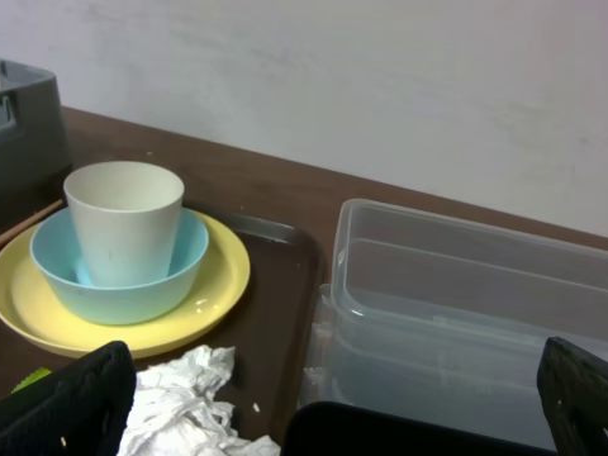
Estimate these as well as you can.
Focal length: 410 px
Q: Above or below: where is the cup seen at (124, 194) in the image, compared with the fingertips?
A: above
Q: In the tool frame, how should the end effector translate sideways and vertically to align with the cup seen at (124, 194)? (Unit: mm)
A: 152mm to the left; 33mm down
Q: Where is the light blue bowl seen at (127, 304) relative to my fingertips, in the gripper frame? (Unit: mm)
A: 136mm to the left; 90mm down; 155mm forward
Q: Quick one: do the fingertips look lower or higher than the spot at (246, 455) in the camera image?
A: higher
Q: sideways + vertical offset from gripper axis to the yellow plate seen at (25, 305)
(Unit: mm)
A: 213mm to the left; 98mm down
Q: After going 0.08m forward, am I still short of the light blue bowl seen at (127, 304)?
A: yep
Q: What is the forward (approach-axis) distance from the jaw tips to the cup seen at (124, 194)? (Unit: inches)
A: 8.4in
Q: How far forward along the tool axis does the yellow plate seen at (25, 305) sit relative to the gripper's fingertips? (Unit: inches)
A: 6.4in
